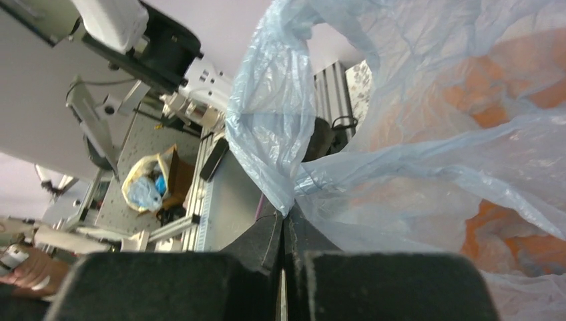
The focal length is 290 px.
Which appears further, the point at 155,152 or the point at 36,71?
the point at 155,152

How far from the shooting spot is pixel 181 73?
41.1 centimetres

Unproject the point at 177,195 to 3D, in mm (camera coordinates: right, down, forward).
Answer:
(-687, 201, 1822)

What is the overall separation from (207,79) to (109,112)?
491 mm

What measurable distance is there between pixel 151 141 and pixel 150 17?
2.091 meters

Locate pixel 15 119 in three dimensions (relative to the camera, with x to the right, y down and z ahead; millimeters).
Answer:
(-1507, -248, 1593)

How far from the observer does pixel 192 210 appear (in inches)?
35.74

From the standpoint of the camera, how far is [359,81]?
65.8 cm

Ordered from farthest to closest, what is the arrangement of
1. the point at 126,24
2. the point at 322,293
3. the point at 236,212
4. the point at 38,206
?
the point at 38,206 > the point at 236,212 > the point at 126,24 > the point at 322,293

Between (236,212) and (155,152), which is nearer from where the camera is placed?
(236,212)

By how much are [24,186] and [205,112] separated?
2814 mm

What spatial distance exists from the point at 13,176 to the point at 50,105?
1.533 meters

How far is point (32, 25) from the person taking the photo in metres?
0.526

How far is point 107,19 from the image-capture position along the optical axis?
0.314 metres

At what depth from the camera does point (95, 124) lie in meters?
0.660

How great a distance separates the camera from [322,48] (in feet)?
2.349

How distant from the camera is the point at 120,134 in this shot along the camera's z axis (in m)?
2.278
